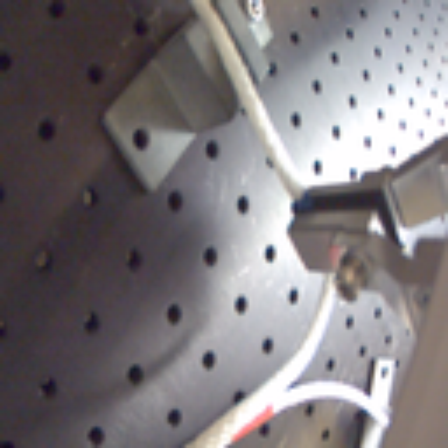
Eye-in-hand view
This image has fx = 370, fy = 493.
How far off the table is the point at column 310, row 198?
4 cm

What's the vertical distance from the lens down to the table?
13 cm

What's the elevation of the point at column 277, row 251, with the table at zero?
0 cm

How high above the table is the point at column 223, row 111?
3 cm

